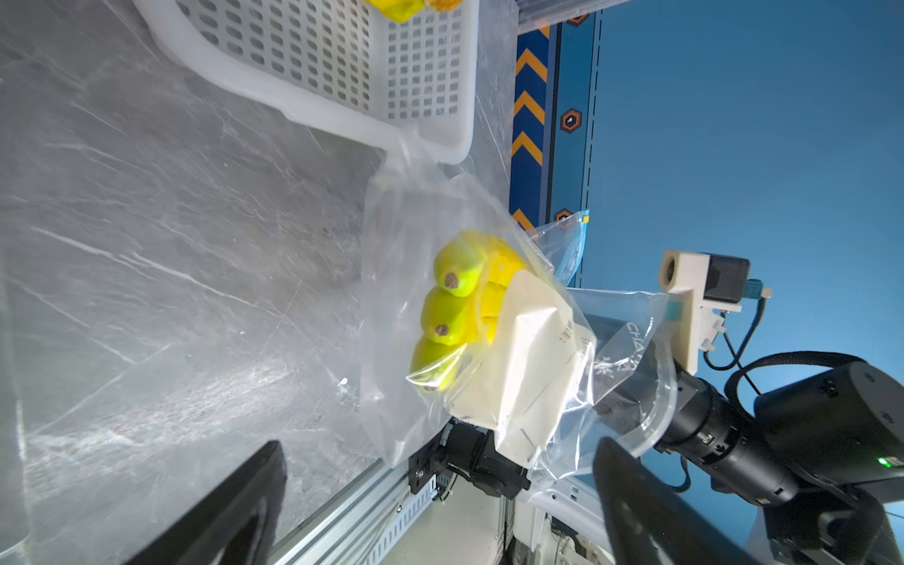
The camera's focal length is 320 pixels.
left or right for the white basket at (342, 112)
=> left
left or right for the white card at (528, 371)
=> right
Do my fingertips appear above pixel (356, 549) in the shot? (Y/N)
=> Y
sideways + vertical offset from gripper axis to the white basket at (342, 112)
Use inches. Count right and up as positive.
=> -2, 3
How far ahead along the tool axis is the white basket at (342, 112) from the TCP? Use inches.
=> 6
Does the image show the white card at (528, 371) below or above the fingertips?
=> above
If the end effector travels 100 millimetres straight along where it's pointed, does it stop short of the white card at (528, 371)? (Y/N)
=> N
